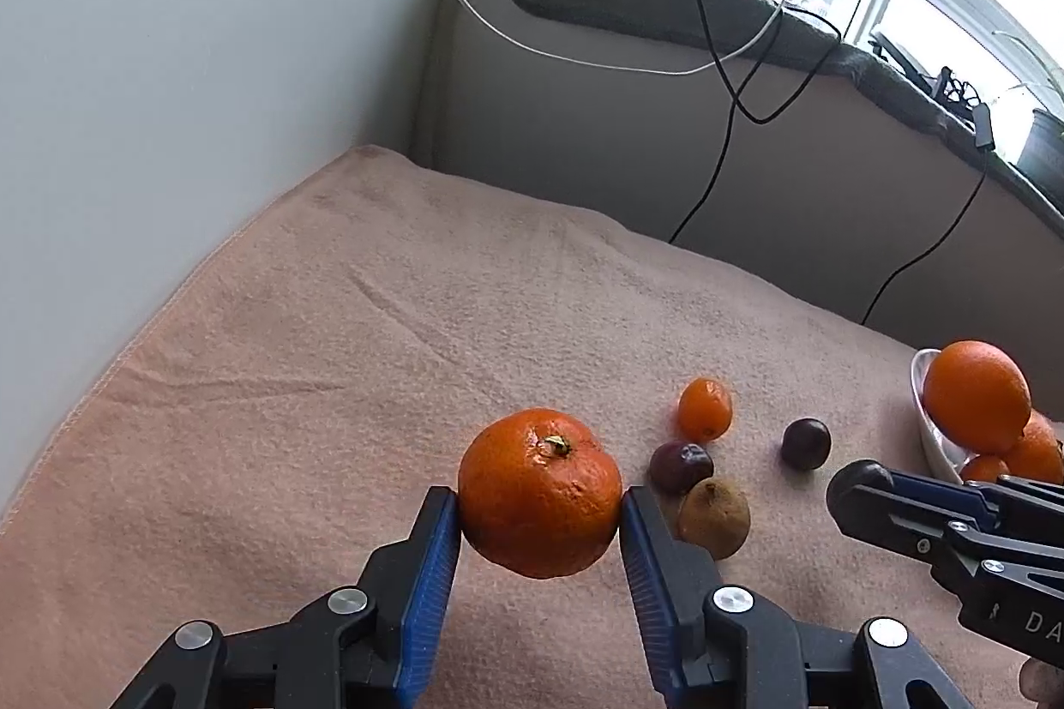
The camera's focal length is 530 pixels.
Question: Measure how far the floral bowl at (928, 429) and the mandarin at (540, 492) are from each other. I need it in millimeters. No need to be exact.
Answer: Around 242 millimetres

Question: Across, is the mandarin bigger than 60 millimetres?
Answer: No

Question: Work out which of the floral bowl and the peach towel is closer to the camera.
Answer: The peach towel

